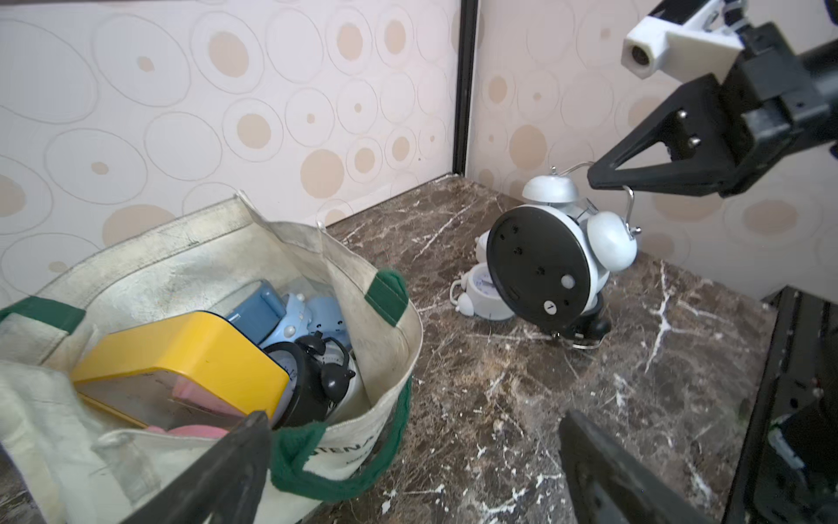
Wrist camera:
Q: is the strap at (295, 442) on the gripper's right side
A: No.
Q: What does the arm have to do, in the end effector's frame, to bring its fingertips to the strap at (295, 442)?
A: Left: 2.5 inches / down: 2.5 inches / forward: 1.5 inches.
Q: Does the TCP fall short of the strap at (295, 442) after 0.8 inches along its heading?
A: Yes.
